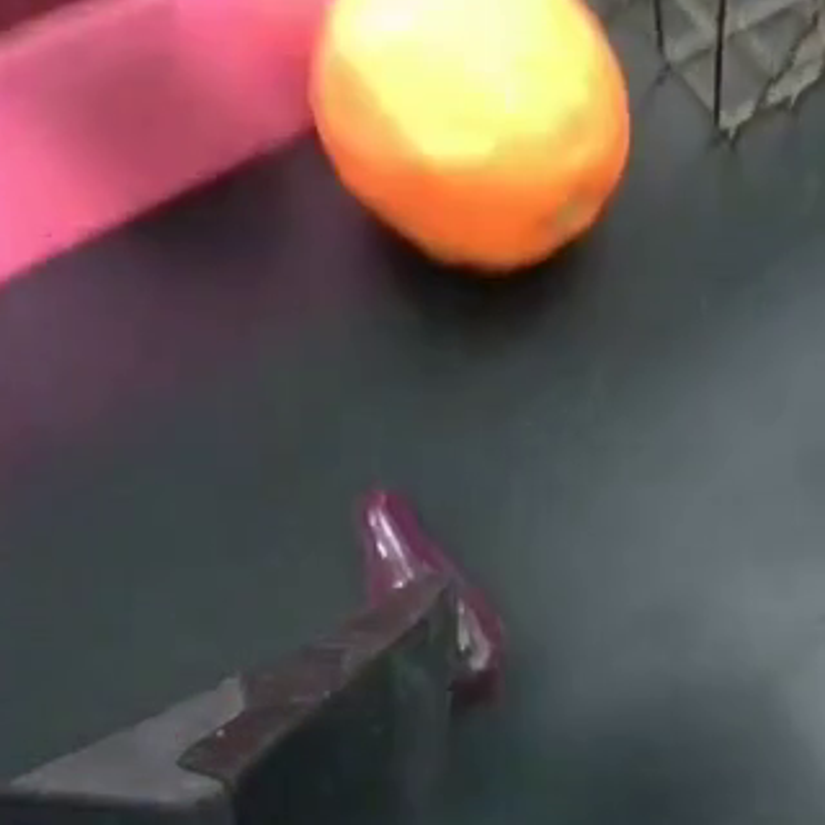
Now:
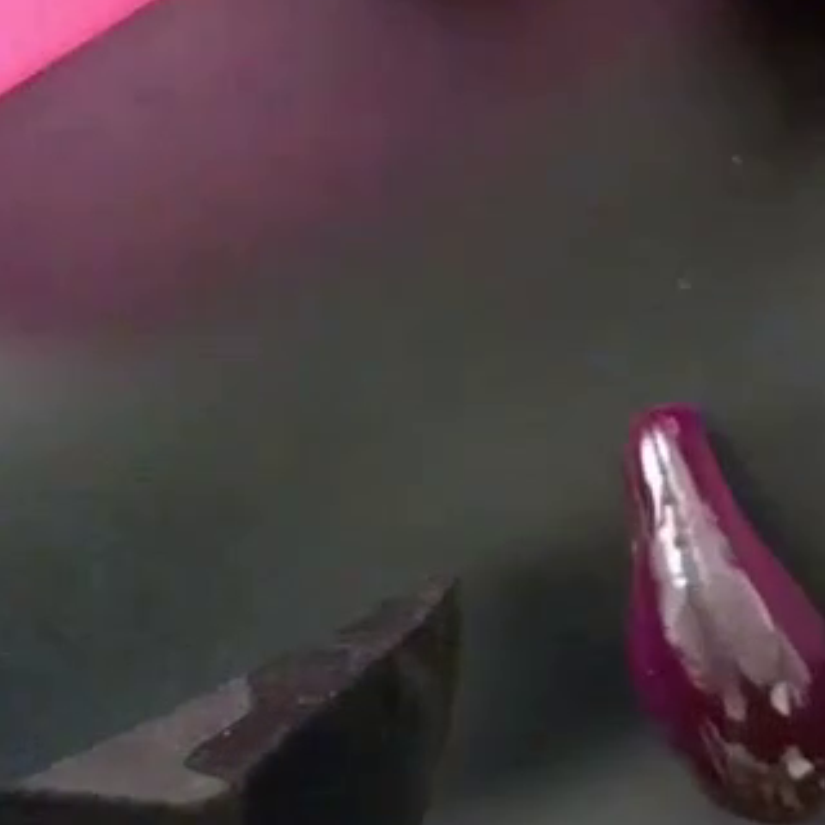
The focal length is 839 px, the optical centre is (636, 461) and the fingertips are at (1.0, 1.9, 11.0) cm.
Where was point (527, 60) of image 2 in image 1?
[260, 307]
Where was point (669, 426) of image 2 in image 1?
[376, 504]
